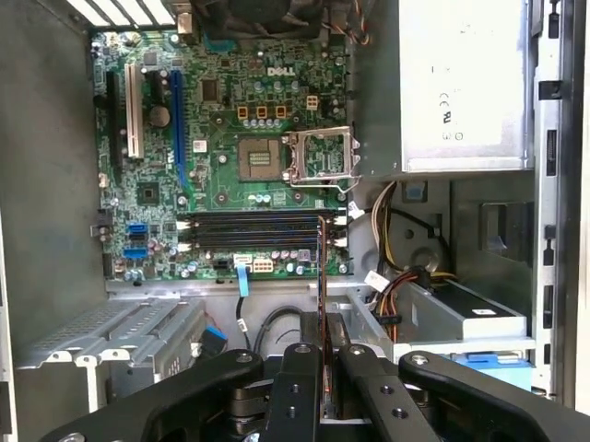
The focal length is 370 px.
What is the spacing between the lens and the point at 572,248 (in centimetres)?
21.1

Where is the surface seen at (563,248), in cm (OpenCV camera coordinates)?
(15.9, 1.4, 21.4)

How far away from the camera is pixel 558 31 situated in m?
0.21

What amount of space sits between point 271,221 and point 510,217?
0.21 meters

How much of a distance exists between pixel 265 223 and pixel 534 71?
0.24m

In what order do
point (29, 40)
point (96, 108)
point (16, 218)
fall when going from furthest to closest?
point (96, 108) > point (29, 40) > point (16, 218)

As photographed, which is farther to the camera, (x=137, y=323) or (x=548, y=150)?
(x=137, y=323)

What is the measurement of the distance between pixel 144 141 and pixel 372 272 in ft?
0.84

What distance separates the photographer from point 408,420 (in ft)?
0.25

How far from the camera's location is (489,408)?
3.45 inches

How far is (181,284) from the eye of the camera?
37.5cm

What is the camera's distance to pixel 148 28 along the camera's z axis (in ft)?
1.14

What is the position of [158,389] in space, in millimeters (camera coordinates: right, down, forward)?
(-35, 42, 93)

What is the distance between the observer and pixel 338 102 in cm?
35.5

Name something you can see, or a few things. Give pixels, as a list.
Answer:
- ram (321,277)

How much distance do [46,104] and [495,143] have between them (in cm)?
32.9

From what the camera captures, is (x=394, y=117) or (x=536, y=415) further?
(x=394, y=117)

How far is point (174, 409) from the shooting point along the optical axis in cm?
8.8
